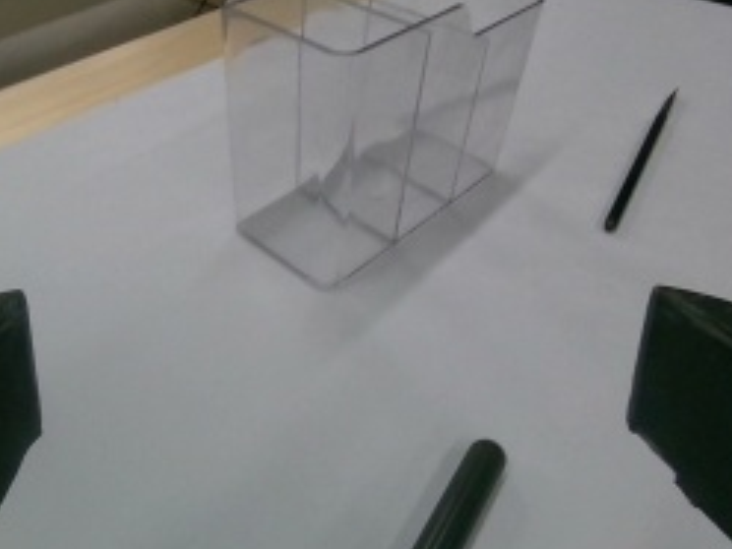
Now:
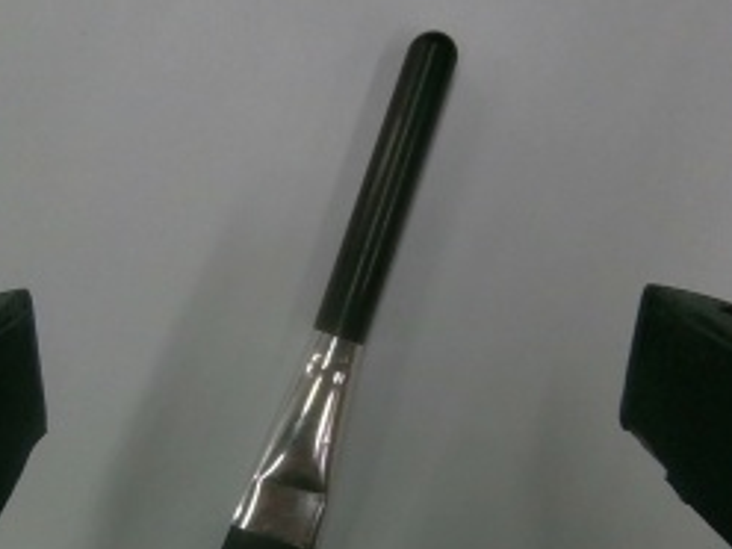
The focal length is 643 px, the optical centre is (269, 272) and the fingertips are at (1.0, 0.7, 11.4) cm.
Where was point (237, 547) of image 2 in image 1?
out of view
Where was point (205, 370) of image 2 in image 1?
out of view
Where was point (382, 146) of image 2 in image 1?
[438, 514]
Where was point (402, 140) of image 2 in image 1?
[455, 510]
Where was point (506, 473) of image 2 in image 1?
out of view
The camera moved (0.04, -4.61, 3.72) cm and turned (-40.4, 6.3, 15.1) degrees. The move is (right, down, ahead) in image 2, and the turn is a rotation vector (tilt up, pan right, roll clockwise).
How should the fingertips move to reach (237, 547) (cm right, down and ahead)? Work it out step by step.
Match in image 1: out of view, so can't triangulate
Estimated depth ≈ 13.5 cm
Right of the camera = (x - centre x) * depth / focal length = (237 - 269) * 13.5 / 643 = -0.7 cm
Down from the camera = (y - centre y) * depth / focal length = (547 - 272) * 13.5 / 643 = 5.8 cm
From the fingertips = (right, down, depth) - fingertips = (-0.7, 5.8, 13.5) - (1.0, 0.7, 11.4) = (-1.7, 5.1, 2.1) cm
If I closed now, would that point be between the fingertips? no
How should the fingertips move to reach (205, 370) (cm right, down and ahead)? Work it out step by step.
Match in image 1: out of view, so can't triangulate
Estimated depth ≈ 14.8 cm
Right of the camera = (x - centre x) * depth / focal length = (205 - 269) * 14.8 / 643 = -1.5 cm
Down from the camera = (y - centre y) * depth / focal length = (370 - 272) * 14.8 / 643 = 2.3 cm
From the fingertips = (right, down, depth) - fingertips = (-1.5, 2.3, 14.8) - (1.0, 0.7, 11.4) = (-2.5, 1.6, 3.4) cm
If I closed now, would that point be between the fingertips? no
